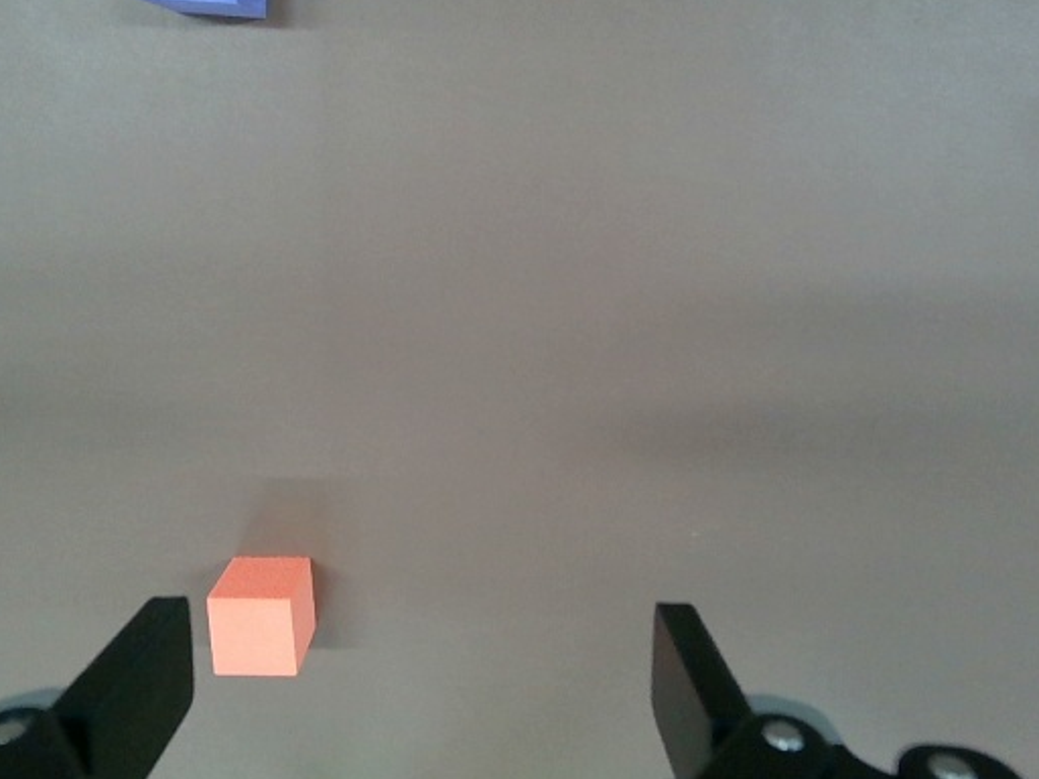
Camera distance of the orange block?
Around 553mm.

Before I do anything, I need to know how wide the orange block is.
Around 76mm.

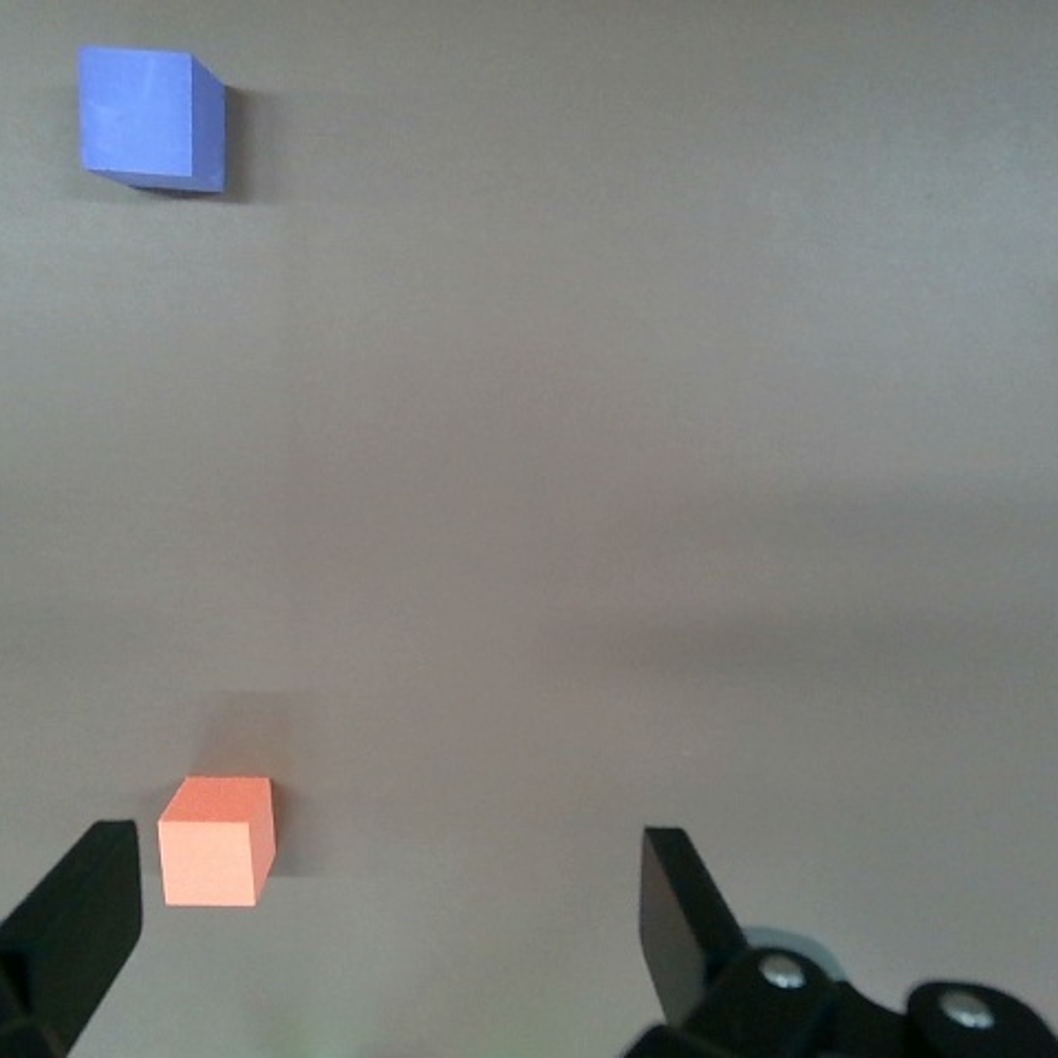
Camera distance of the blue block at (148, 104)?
Around 444mm.

